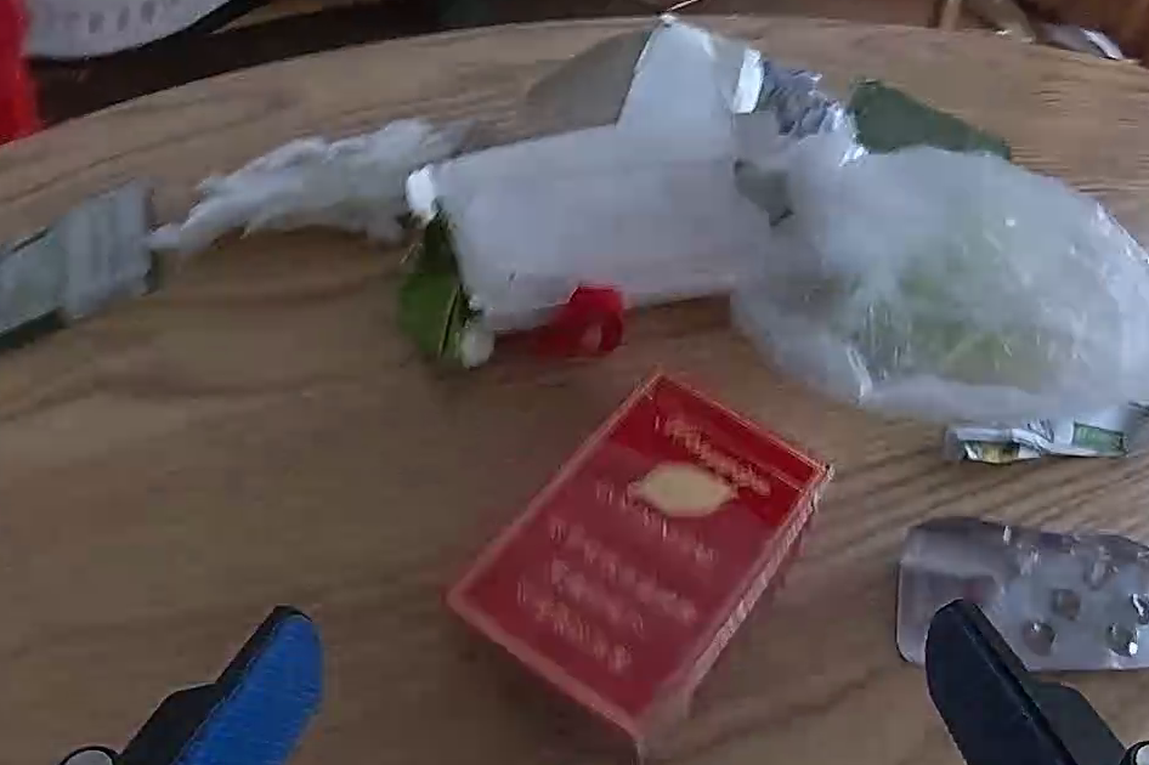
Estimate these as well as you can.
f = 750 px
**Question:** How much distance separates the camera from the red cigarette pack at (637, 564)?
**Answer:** 16.1 cm.

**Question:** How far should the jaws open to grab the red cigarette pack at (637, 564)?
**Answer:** 5.4 cm.

